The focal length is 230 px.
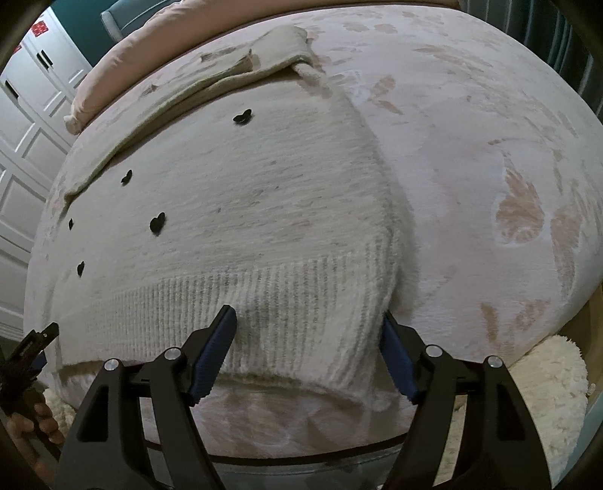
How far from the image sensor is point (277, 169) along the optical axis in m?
0.16

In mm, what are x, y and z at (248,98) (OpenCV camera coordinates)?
(-57, -160, 212)

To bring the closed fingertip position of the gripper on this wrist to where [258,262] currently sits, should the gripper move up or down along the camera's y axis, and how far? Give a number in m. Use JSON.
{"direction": "up", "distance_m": 0.027}

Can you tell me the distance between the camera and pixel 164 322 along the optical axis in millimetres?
134

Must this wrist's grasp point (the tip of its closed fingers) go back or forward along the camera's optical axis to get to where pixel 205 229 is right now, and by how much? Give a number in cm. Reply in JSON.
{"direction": "forward", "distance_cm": 2.5}

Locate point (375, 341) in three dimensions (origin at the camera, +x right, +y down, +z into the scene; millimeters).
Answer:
(36, 46, 101)

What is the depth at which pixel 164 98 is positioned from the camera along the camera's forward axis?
0.829ft

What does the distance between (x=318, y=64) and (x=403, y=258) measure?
27.6 cm

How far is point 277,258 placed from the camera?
133 millimetres

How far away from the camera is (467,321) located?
104 mm

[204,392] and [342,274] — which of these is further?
[342,274]

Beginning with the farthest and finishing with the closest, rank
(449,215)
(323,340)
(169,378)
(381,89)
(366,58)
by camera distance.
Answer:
(366,58), (381,89), (449,215), (323,340), (169,378)

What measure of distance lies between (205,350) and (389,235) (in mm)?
103

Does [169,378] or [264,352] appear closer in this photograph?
[169,378]

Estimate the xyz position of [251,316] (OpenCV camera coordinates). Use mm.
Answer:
(-27, 39, 123)

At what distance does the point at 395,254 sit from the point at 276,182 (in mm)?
91

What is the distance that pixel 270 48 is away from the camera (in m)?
0.24

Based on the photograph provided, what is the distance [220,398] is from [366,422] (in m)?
0.09

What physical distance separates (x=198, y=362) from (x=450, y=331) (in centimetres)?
12.7

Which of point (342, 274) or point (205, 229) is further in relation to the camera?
point (205, 229)

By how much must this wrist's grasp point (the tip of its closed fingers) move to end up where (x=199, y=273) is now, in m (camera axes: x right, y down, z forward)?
(-0.067, -0.019, 0.012)

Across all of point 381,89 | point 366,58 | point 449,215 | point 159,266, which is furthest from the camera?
point 366,58

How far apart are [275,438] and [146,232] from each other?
0.19 m

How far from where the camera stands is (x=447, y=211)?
13.1 centimetres

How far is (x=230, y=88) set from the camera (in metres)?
0.23

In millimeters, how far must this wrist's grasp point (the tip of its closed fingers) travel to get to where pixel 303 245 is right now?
37

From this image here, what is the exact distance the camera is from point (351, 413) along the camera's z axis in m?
0.10
